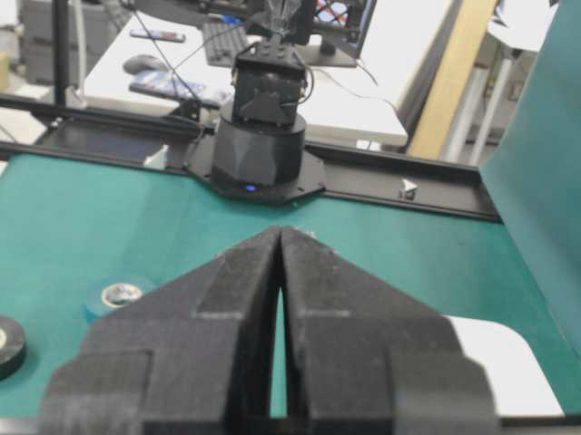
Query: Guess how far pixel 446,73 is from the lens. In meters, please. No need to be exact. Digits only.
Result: 2.48
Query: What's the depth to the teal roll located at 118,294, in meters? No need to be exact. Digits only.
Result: 0.56
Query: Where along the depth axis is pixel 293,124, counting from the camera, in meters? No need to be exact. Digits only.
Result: 0.77
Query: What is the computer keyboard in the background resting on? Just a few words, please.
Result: on a white desk
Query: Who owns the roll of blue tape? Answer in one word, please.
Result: Unknown
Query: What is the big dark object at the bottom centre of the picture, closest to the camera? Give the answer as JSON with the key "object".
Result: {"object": "robot gripper"}
